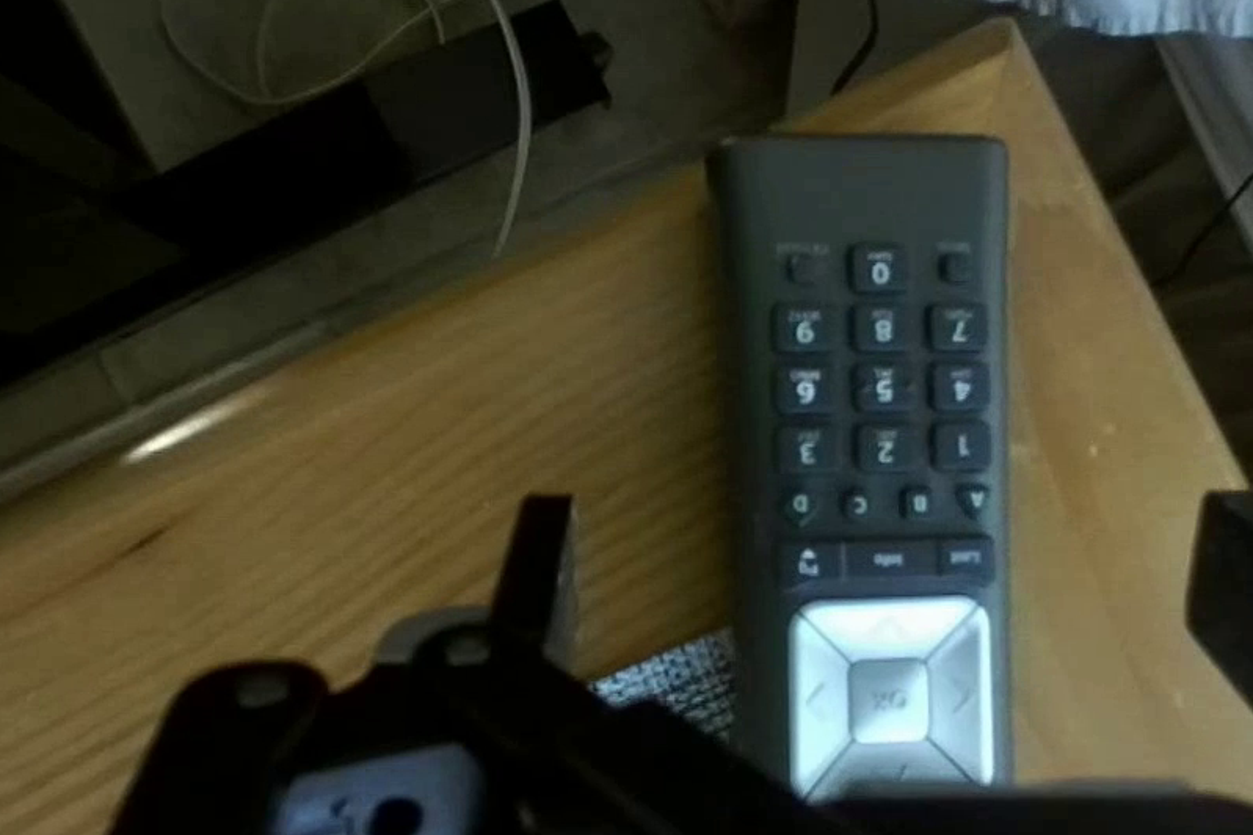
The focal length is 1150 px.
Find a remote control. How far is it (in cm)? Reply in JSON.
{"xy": [864, 217], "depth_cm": 19.4}
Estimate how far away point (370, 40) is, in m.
0.846
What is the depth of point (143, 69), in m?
0.826
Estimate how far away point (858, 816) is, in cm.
9.0
